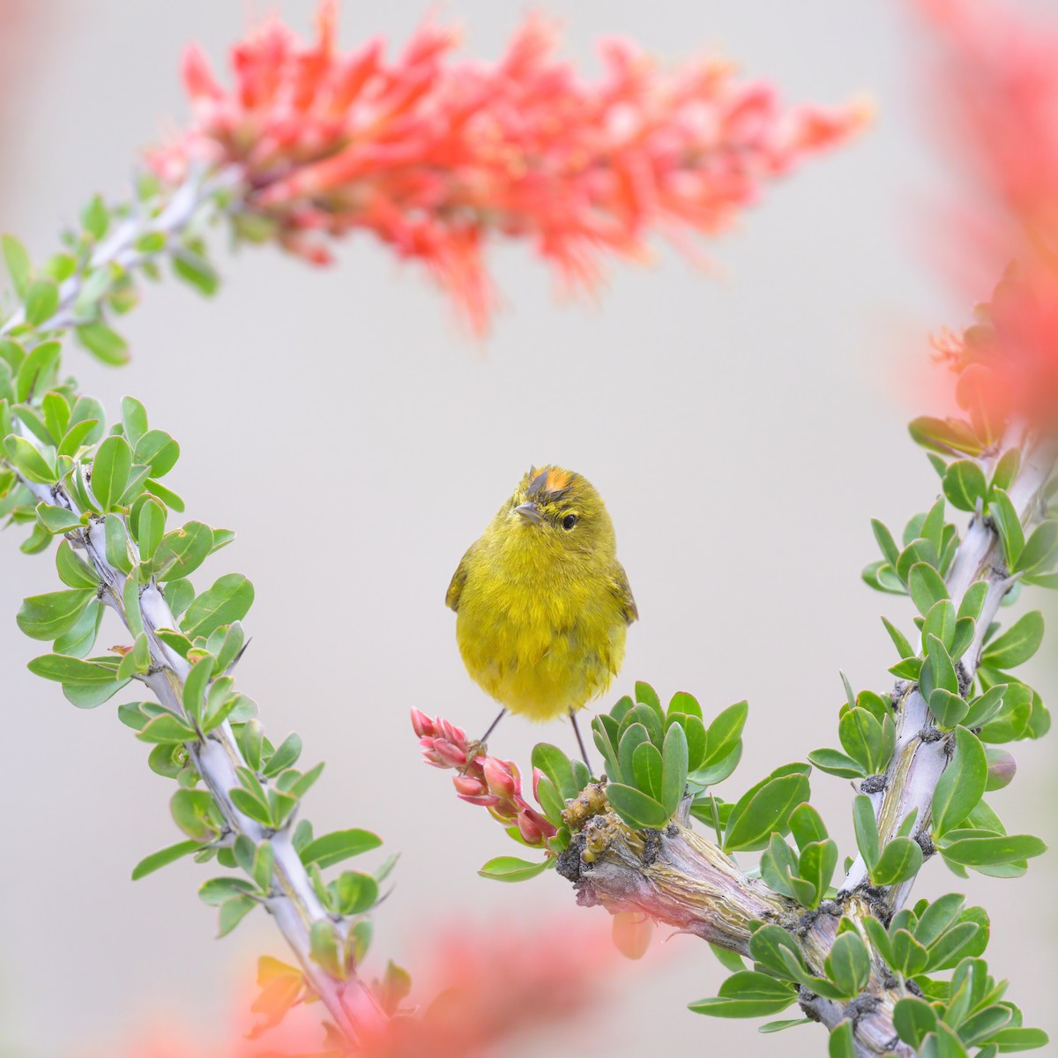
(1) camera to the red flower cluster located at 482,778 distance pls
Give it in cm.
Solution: 45.7 centimeters
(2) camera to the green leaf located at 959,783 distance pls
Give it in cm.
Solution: 41.6 centimeters
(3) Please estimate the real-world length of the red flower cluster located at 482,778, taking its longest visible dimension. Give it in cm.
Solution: 4.8 centimeters
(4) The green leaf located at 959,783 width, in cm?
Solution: 1.1 centimeters
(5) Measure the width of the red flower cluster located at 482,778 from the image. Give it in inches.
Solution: 0.6 inches
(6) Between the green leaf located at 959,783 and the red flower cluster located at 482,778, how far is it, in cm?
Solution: 12.2 centimeters
